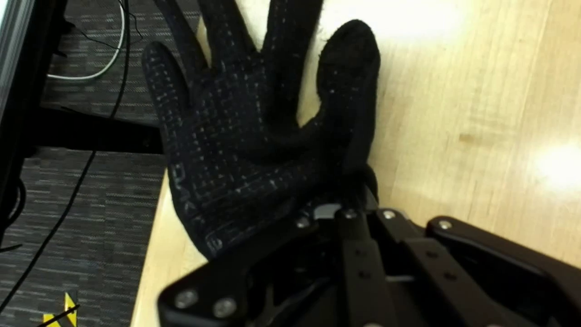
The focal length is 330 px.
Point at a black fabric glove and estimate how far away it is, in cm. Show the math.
Location: (253, 164)
Edges: (160, 129), (373, 129)
Apparent span = 373 − 160 = 213 px
Actual span ≈ 11.8 cm
Depth = focal length × actual span / apparent span = 330 × 11.8 / 213 = 18.3 cm
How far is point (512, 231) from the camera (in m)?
0.167
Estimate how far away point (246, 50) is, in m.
0.188
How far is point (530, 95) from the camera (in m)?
0.166
